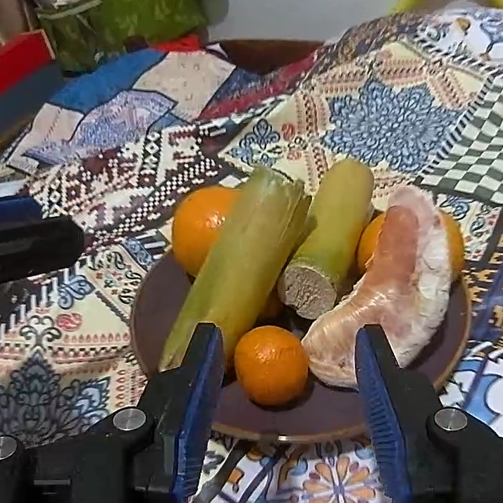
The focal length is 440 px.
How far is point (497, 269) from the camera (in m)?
0.244
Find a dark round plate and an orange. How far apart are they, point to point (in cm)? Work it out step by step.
Dark round plate: pixel (327, 412), depth ≈ 18.7 cm
Orange: pixel (272, 364), depth ≈ 18.3 cm
Gap in the image plane ≈ 3.5 cm
Depth gap = 18.7 - 18.3 = 0.4 cm
Straight-line distance = √(gap in the image plane² + depth gap²) = √(3.5² + 0.4²) = 3.5 cm
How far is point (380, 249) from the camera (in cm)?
20.7
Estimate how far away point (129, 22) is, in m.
1.302
